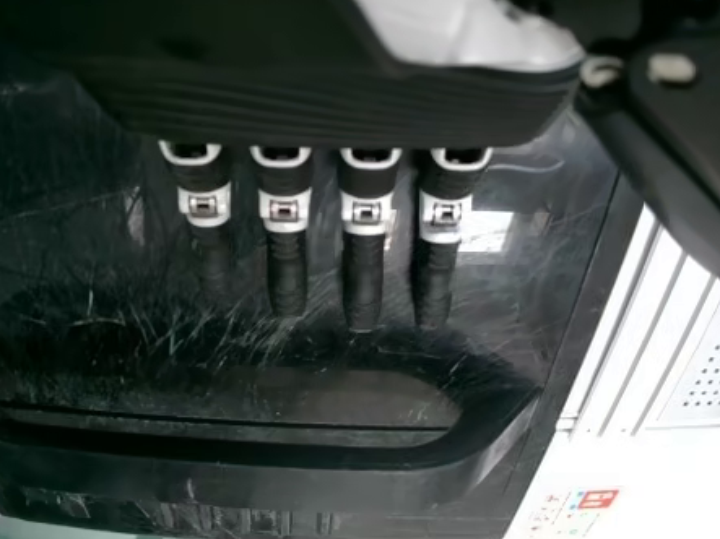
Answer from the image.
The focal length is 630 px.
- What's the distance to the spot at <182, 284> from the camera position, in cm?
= 17.8
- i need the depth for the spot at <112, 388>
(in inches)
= 7.8
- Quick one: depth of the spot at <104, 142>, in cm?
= 15.2
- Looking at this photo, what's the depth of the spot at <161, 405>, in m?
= 0.203
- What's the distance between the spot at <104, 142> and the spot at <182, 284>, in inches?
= 1.9
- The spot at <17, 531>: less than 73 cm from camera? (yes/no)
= Yes.
